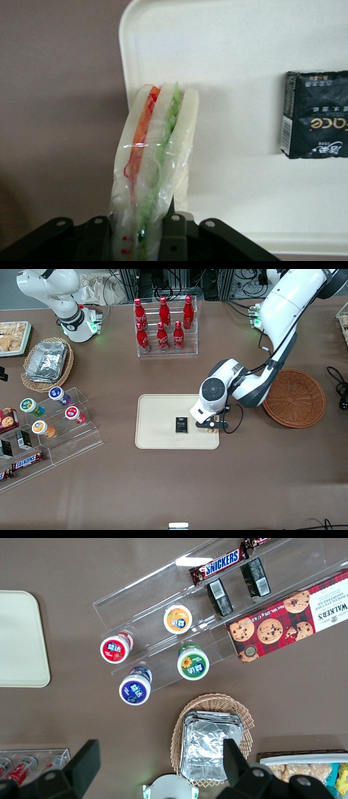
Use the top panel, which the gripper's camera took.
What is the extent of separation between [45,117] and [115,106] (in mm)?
82

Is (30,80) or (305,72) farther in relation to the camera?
(30,80)

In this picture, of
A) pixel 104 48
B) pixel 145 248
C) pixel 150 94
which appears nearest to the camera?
pixel 145 248

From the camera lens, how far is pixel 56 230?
103 mm

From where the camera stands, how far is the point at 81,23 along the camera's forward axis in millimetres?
195

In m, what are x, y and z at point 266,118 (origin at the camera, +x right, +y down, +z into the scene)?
(0.088, -0.015, 0.203)

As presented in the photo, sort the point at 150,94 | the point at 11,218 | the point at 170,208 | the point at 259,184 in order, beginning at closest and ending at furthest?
1. the point at 170,208
2. the point at 150,94
3. the point at 259,184
4. the point at 11,218

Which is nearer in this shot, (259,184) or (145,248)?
(145,248)

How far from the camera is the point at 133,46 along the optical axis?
7.67 inches

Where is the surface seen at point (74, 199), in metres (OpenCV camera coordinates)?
(-0.125, 0.082, 0.258)

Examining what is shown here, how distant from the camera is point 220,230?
4.13 inches

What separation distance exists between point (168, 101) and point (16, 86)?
174 mm

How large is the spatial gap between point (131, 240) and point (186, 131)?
0.242ft

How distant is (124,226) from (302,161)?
0.187m

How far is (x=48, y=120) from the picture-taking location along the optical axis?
22.9 centimetres

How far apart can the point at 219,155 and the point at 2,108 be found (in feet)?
0.790

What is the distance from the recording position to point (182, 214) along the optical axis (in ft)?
0.418

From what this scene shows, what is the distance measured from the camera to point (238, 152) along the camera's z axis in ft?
0.711

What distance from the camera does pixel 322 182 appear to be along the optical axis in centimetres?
21.7

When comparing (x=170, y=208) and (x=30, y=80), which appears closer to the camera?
(x=170, y=208)

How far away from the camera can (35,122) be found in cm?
23.1

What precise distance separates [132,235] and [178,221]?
0.083ft

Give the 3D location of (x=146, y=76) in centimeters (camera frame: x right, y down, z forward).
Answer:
(-2.8, -5.5, 20.2)
